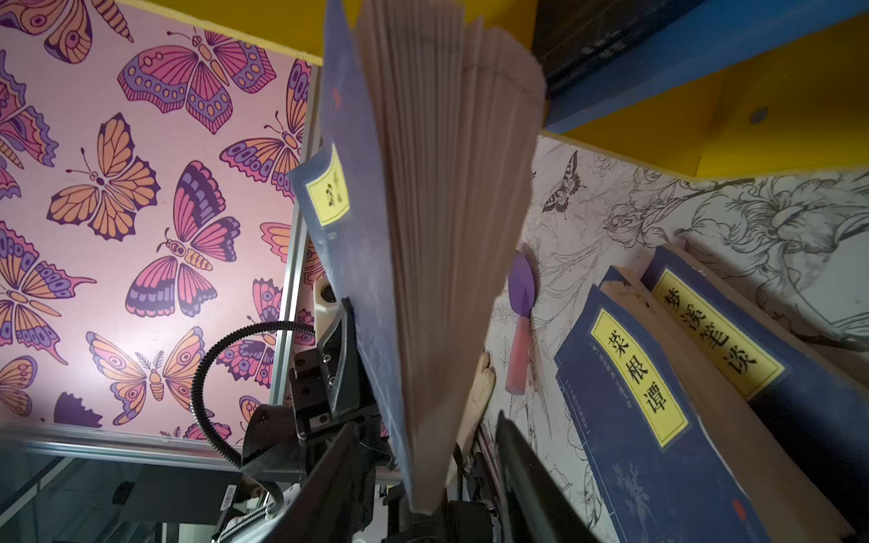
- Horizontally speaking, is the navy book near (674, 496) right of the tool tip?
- Yes.
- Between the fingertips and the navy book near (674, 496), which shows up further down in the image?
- The navy book near (674, 496).
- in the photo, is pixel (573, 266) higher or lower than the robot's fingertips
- Higher.
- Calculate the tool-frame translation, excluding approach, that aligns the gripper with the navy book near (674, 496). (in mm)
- Right: 156 mm and down: 120 mm.
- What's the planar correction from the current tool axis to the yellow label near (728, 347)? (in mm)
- Right: 196 mm and down: 45 mm.
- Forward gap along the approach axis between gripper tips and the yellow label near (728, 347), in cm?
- Roughly 8.9 cm.
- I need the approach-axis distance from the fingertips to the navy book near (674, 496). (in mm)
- Roughly 46 mm.
